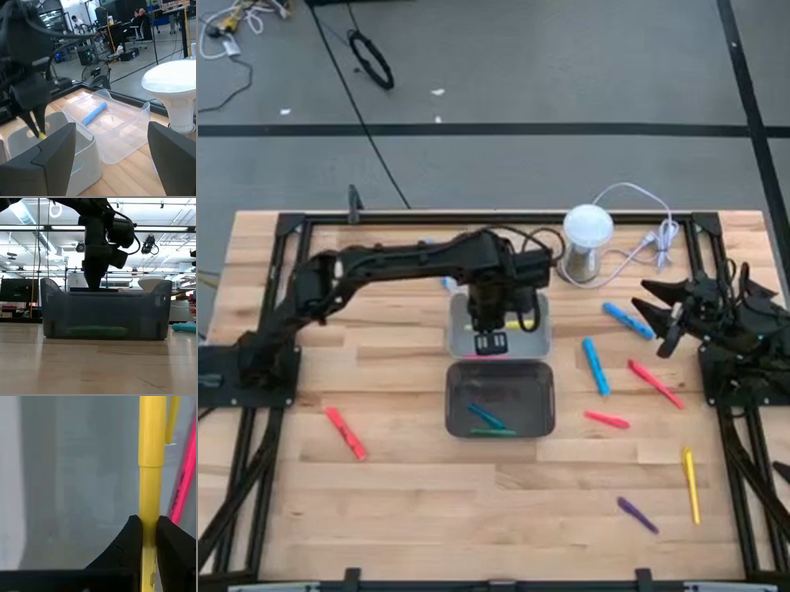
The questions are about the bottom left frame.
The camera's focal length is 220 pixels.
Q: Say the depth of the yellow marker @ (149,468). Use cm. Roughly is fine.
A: Close to 9 centimeters.
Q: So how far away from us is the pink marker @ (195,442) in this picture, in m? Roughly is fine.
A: 0.16 meters.
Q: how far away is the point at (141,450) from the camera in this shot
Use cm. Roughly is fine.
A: Roughly 9 centimeters from the viewpoint.
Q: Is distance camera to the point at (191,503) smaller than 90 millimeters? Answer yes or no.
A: no
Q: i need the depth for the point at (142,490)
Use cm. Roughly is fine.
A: Its depth is about 9 centimeters.
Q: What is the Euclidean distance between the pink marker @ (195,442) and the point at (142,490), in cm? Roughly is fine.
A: My estimate is 9 centimeters.
